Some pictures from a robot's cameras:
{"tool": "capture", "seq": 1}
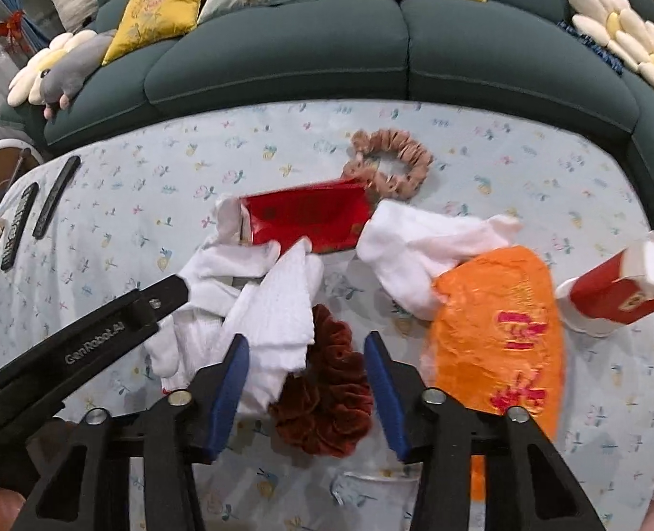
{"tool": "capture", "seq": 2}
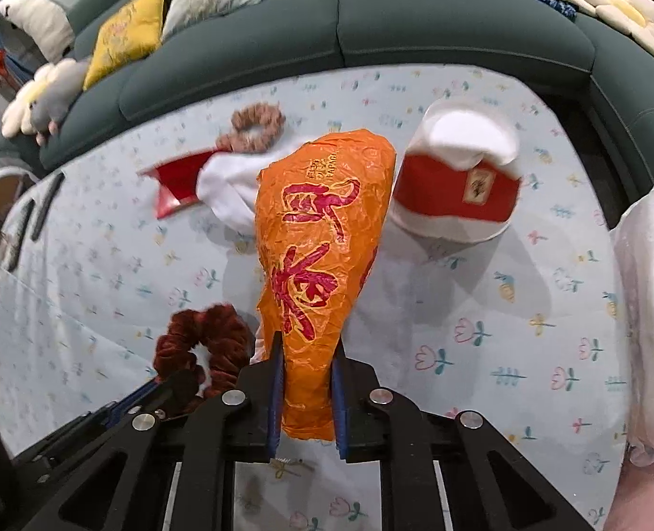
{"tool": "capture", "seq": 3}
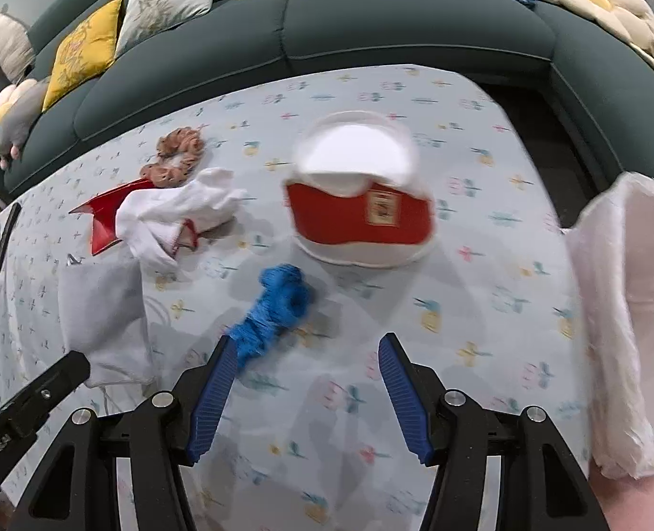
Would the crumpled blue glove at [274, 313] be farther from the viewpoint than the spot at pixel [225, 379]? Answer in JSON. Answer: {"result": true}
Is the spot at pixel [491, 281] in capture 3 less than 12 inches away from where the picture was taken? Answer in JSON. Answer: {"result": true}
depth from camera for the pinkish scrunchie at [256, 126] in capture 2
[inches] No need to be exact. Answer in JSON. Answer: {"result_in": 11}
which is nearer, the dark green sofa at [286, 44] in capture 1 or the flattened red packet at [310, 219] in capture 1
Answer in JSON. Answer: {"result": "flattened red packet"}
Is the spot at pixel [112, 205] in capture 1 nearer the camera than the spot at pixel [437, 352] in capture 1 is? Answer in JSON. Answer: {"result": false}
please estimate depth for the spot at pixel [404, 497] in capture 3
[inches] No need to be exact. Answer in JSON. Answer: {"result_in": 5}
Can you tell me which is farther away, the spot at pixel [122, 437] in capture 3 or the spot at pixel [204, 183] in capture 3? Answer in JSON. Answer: {"result": "spot at pixel [204, 183] in capture 3"}
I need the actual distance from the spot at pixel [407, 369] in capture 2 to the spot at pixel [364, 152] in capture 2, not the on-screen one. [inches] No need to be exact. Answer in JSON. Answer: {"result_in": 5}
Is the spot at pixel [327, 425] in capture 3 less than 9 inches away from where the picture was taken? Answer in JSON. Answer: {"result": true}
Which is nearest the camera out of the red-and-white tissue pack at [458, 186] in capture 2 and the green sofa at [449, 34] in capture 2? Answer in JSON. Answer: {"result": "red-and-white tissue pack"}
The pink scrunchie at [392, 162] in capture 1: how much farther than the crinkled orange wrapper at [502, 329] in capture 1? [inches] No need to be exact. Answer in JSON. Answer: {"result_in": 4}
